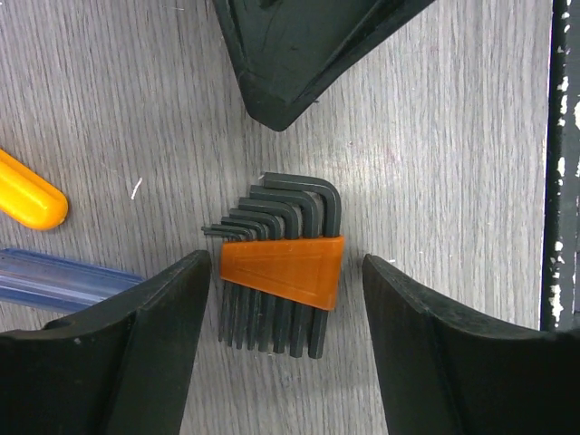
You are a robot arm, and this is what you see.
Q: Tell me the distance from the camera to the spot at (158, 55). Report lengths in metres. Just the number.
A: 0.138
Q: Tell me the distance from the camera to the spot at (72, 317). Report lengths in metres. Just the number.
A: 0.080
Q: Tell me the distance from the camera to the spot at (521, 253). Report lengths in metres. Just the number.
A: 0.159
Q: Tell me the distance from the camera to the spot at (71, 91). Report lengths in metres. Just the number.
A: 0.138
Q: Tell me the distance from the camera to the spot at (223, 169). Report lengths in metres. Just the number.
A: 0.146
